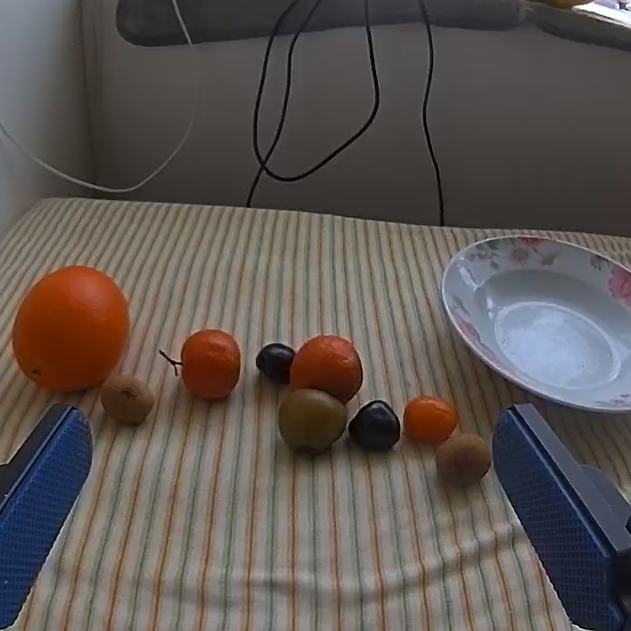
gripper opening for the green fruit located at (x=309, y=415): 3.4 cm
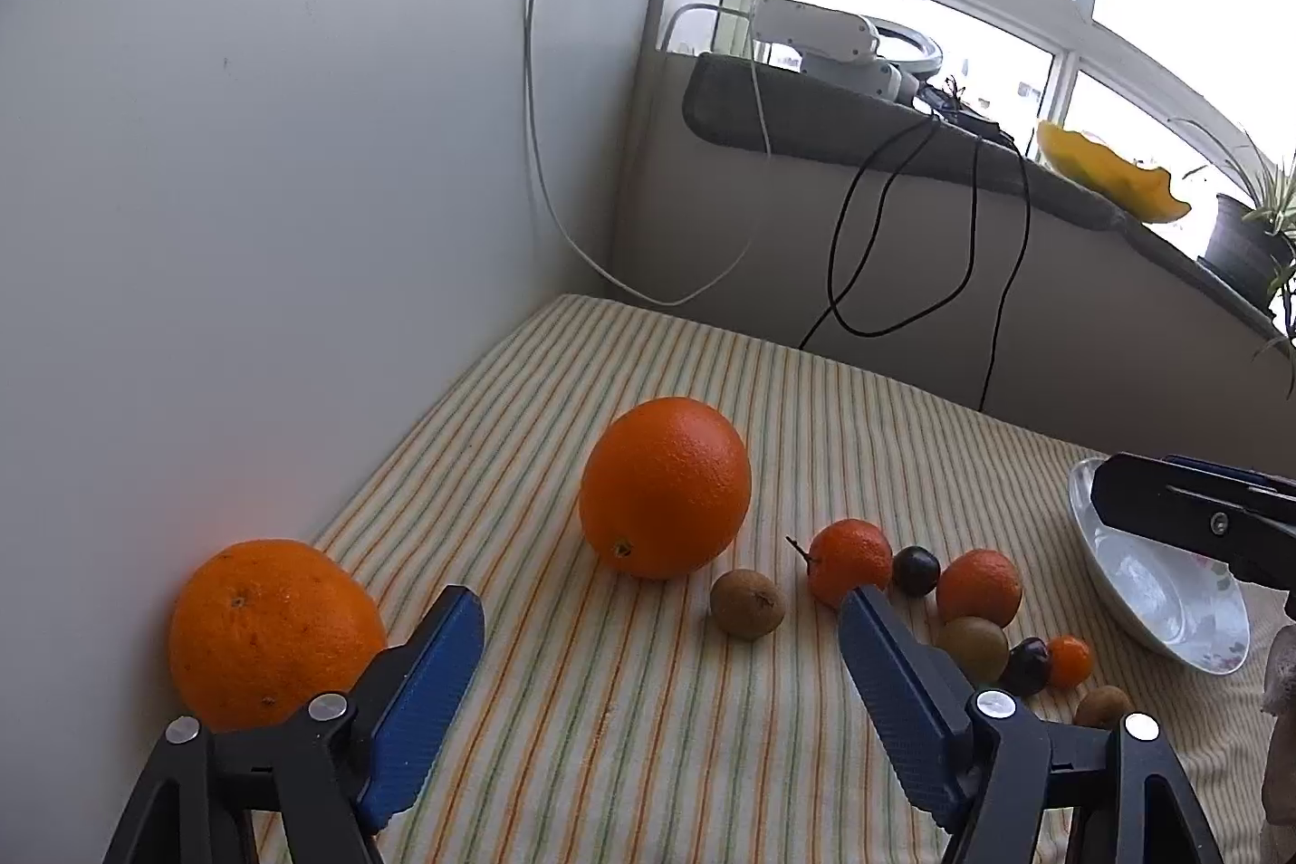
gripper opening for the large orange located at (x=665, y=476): 5.9 cm
